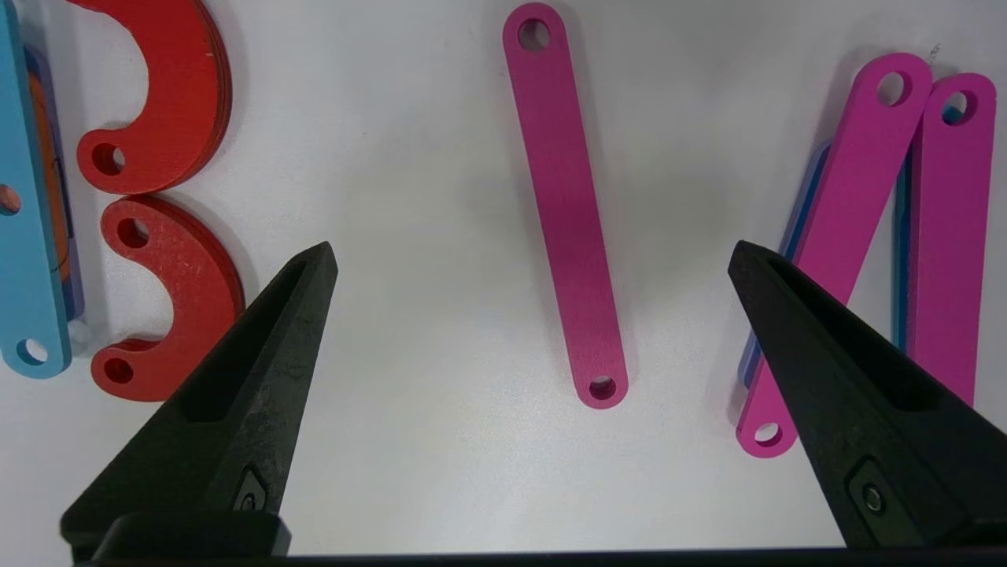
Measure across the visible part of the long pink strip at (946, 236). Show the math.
Real size ~ 2.1 cm
Opposite edges: (911, 234), (984, 240)
Size in pixels = sqrt((984 - 911)**2 + (240 - 234)**2) = 73 px
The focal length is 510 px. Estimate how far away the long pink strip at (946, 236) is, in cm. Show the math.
Depth = focal length * real size / size in pixels = 510 * 2.1 / 73 = 14.7 cm
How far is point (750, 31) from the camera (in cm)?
14.7
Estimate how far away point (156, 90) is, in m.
0.145
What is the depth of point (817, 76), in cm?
15.0
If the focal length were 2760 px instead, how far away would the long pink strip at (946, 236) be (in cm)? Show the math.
Depth = focal length * real size / size in pixels = 2760 * 2.1 / 73 = 79.4 cm
